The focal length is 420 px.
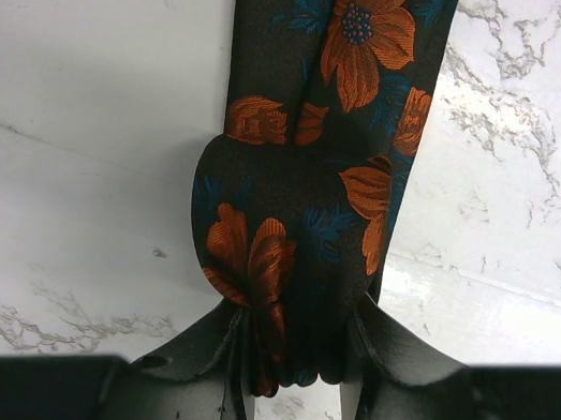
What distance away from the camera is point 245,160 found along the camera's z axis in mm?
114

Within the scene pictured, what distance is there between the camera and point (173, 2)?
0.457ft

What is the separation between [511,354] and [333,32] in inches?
5.94

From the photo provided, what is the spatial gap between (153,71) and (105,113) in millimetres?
22

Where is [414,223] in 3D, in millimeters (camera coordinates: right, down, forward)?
(52, 5, 159)

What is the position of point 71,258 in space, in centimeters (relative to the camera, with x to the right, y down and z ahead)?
(-7.6, 1.8, 15.7)

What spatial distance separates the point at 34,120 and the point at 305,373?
0.12 metres

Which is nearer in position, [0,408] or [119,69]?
[0,408]

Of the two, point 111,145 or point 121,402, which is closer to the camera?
point 121,402

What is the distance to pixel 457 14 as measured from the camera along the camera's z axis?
0.469 feet

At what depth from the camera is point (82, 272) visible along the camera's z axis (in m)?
0.16

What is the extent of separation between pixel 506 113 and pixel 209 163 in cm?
11.0

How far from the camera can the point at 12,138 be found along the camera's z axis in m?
0.15

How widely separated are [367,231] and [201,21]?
0.09 m

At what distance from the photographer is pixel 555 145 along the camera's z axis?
0.15m

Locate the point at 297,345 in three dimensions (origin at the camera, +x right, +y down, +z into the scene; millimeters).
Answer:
(4, 34, 105)

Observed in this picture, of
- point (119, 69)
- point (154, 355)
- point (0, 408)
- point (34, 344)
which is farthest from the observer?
point (34, 344)

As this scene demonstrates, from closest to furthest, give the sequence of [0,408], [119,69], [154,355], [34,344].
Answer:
[0,408] < [154,355] < [119,69] < [34,344]

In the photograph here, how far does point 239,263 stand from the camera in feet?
0.35

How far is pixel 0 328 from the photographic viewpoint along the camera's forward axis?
162mm

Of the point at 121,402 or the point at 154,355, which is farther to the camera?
the point at 154,355

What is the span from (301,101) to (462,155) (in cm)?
6.4

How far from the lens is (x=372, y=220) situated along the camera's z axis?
100 mm
